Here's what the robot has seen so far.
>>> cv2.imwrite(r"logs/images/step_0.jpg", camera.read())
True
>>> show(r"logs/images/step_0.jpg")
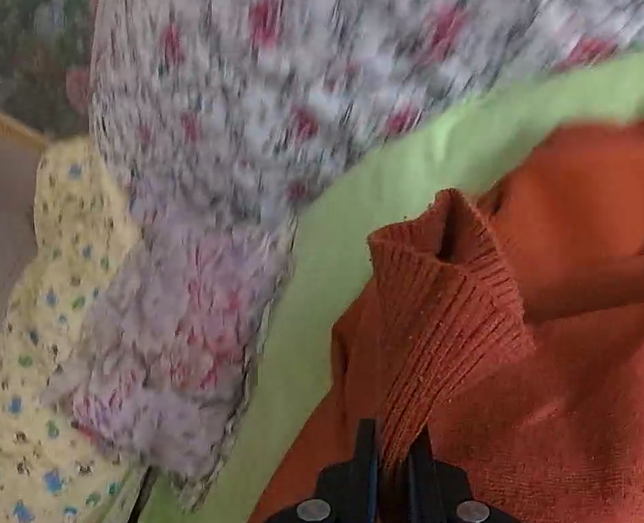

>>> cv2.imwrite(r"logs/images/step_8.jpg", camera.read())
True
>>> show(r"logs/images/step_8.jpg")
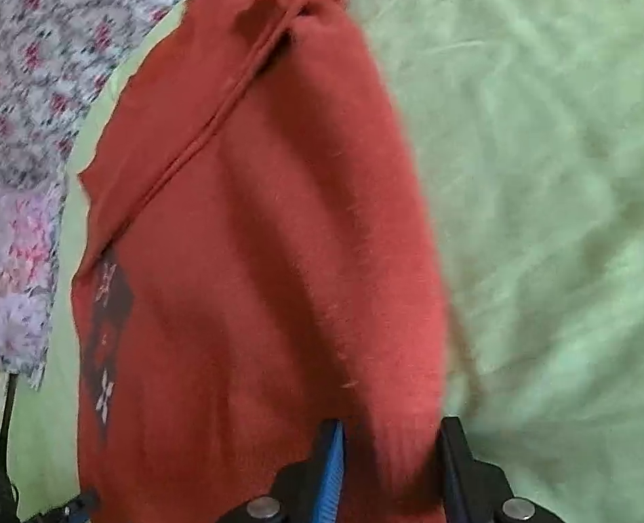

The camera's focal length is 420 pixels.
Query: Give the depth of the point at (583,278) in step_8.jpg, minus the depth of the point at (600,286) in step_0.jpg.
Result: -82mm
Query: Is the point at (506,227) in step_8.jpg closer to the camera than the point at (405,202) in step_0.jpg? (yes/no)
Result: yes
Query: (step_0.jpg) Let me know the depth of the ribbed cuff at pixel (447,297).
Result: 107mm
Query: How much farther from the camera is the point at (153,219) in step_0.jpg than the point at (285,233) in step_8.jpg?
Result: 379mm
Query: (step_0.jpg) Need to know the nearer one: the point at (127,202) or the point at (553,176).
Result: the point at (553,176)
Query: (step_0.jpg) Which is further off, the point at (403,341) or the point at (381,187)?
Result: the point at (381,187)
